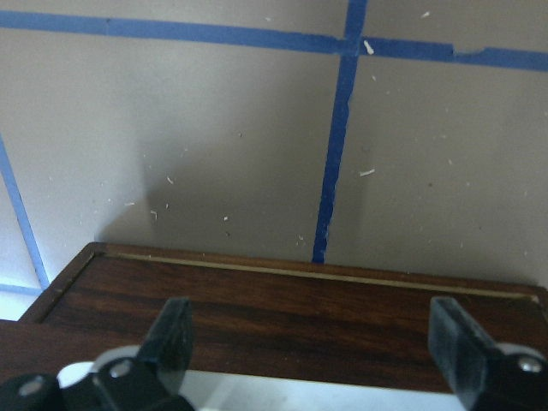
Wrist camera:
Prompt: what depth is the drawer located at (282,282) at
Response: 287 millimetres.

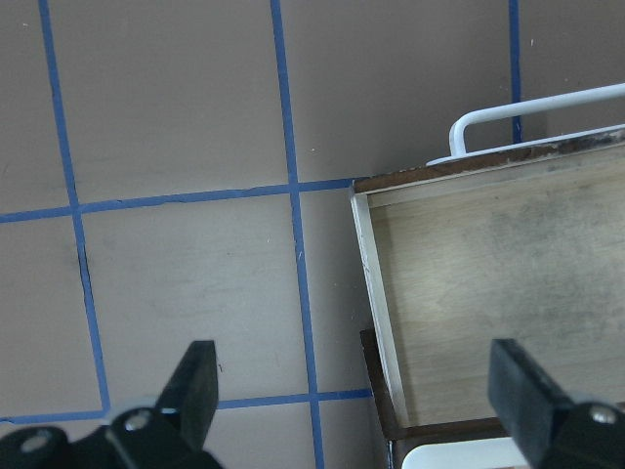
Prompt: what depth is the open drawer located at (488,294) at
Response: 375 millimetres.

